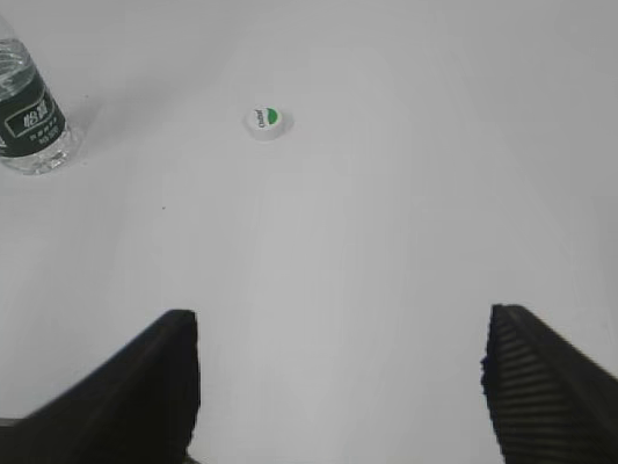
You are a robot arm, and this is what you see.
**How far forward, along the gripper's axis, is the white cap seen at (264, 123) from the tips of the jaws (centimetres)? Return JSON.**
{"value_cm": 36.5}

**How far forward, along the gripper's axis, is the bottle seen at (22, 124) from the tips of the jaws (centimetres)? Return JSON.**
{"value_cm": 30.6}

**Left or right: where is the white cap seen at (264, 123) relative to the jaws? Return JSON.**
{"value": "left"}

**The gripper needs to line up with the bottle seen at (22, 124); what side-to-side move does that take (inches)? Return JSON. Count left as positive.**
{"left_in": 8.8}

